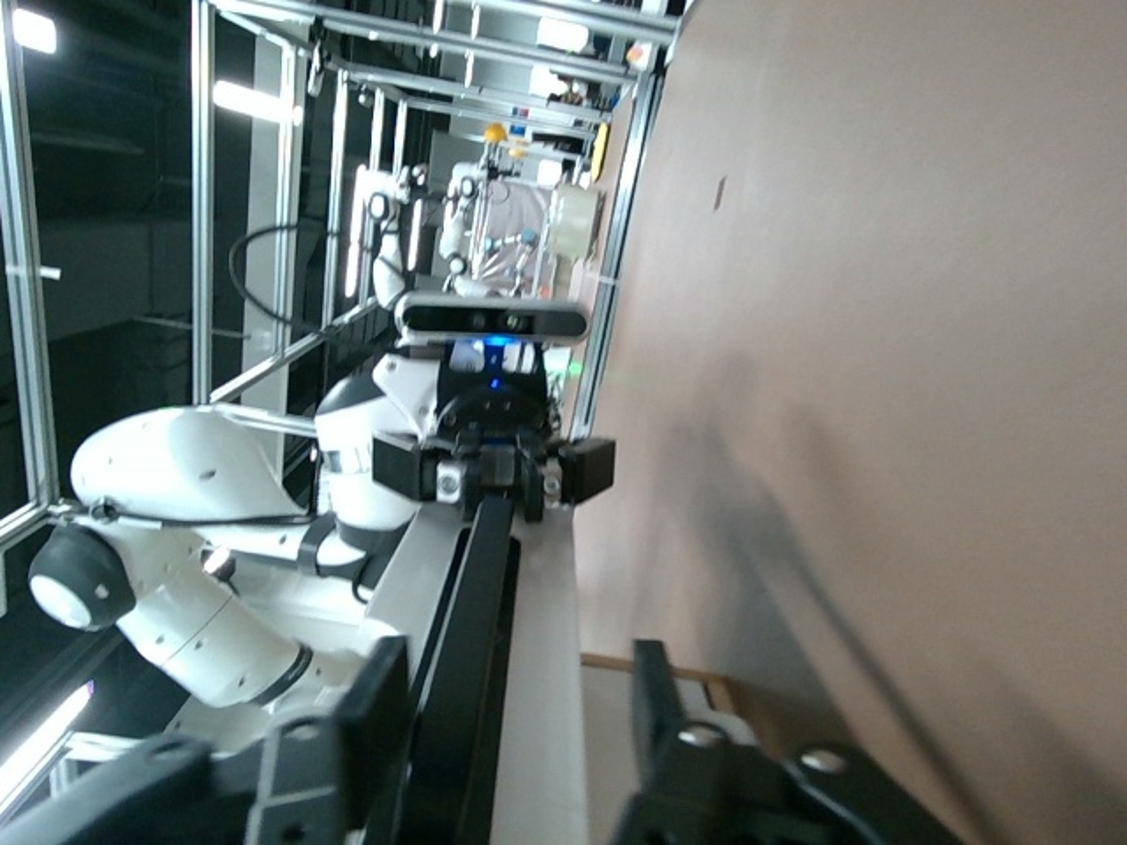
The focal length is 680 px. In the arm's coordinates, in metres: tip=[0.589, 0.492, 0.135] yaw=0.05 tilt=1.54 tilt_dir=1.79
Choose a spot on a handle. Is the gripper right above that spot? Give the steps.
Handle: at (479, 601)
Going straight down, the gripper lands at: (1041, 745)
Offset right in the picture ≈ -0.004 m
Offset up in the picture ≈ 0.037 m
Picture right, in the arm's axes = (cos(yaw), sin(yaw)) = (cos(0.05), sin(0.05)) = (0.999, 0.050)
Picture up, in the arm's axes = (-sin(yaw), cos(yaw)) = (-0.050, 0.999)
Move = offset right * picture right + offset up * picture up = -0.004 * (0.999, 0.050) + 0.037 * (-0.050, 0.999) = (-0.006, 0.037) m
New position = tip + move = (0.589, 0.492) + (-0.006, 0.037) = (0.583, 0.529) m
Length of the move = sqrt((-0.006)^2 + 0.037^2) = 0.037 m
Lined up (within 0.02 m)? 0.037 >= 0.02, so no
